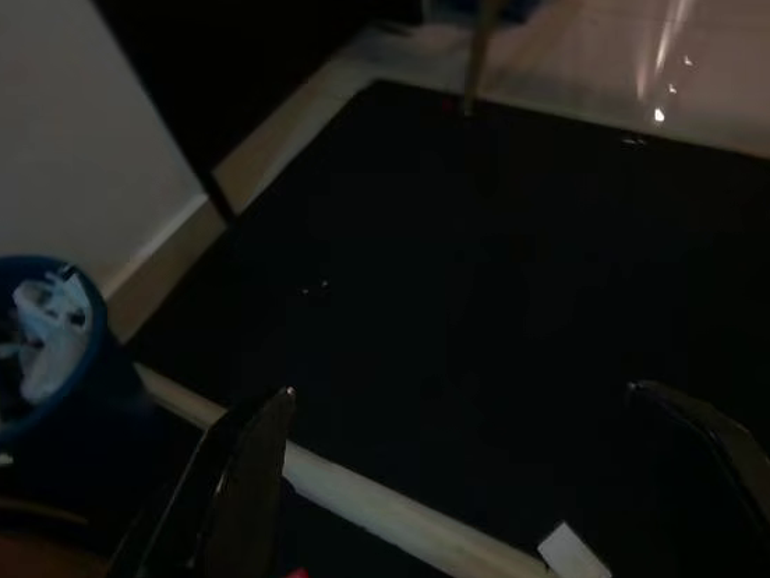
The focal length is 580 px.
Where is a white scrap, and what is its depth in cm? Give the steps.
Pixel: (575, 556)
Opposite edges: (558, 576), (589, 548)
Size in the image = sqrt((589 - 558)^2 + (576 - 548)^2) = 42 px
Actual size ≈ 5.5 cm
Distance from the camera = focal length * actual size / size in the image = 580 * 5.5 / 42 = 76.0 cm
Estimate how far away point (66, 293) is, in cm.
75.8
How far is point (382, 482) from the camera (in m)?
0.848
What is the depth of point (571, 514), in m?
0.782
